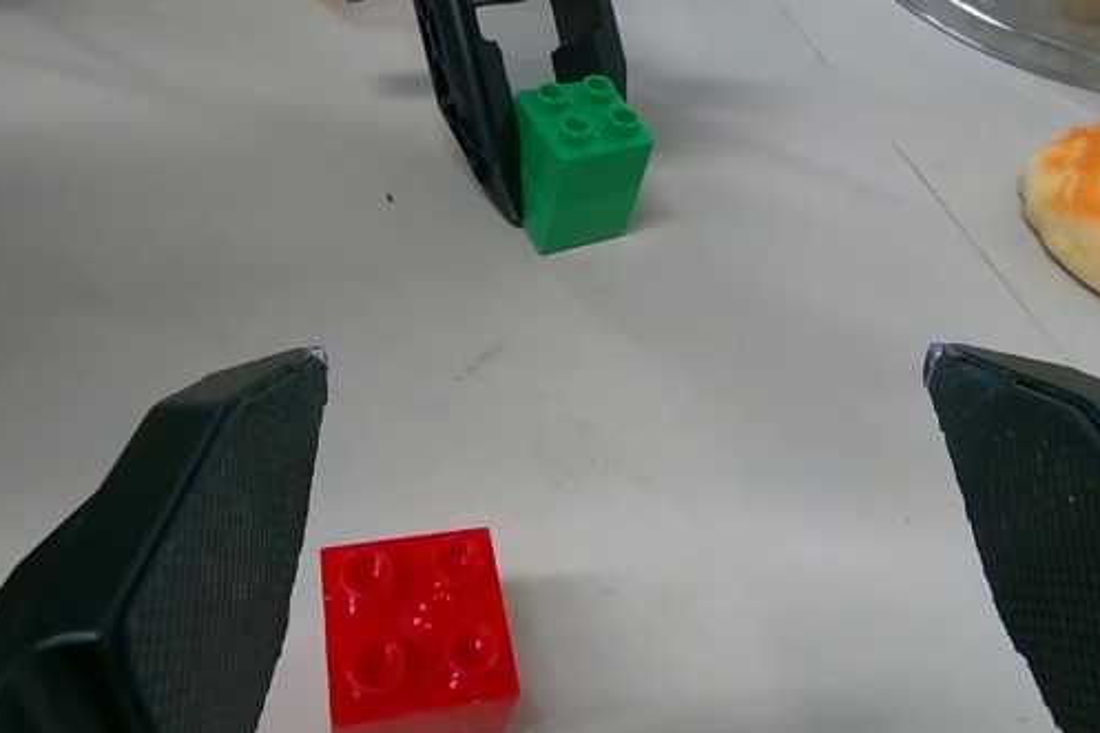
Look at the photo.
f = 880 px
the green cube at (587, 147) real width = 3.5 centimetres.
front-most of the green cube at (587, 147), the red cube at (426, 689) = The red cube.
